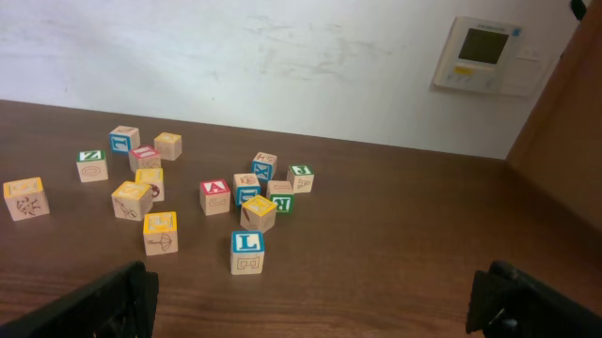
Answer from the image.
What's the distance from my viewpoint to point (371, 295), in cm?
Around 30.6 cm.
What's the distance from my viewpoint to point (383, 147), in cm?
Around 65.2 cm.
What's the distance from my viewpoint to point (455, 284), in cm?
Around 33.6 cm.
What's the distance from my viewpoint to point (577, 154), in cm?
Around 56.0 cm.
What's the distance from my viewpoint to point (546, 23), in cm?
Around 58.4 cm.
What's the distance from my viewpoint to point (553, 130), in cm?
Around 61.2 cm.
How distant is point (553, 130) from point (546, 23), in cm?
Around 20.7 cm.
